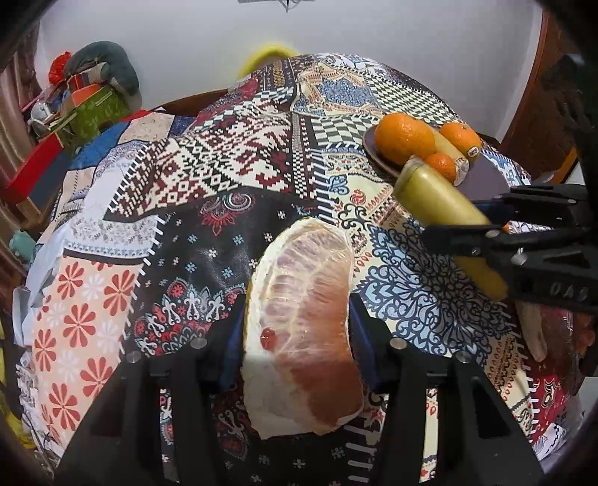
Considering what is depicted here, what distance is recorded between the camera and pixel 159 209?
174 millimetres

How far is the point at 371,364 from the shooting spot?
70 millimetres

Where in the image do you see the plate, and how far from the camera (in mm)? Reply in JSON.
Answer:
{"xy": [376, 156], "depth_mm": 213}

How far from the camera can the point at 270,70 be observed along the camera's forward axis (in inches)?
18.23

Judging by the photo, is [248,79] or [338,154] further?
[248,79]

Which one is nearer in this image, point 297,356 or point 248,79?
point 297,356

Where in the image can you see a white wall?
[336, 30]

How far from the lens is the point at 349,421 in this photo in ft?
0.276

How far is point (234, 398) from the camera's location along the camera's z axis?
92mm

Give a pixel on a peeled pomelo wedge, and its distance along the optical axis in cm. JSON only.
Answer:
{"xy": [302, 318], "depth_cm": 9.9}

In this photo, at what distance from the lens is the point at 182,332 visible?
10.7 centimetres

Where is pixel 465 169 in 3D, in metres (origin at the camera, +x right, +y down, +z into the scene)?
(0.180, -0.078, 0.194)

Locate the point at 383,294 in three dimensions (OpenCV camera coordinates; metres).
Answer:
(0.052, 0.033, 0.134)

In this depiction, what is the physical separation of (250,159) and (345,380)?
17.6 cm

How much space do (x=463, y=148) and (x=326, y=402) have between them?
0.954 ft

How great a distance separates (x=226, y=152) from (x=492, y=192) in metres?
0.297

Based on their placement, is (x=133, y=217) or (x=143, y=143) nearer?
(x=133, y=217)

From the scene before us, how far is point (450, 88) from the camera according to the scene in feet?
3.792

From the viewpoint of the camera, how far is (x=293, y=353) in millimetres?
88

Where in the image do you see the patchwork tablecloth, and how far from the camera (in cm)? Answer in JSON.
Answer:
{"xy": [187, 194], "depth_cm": 17.9}
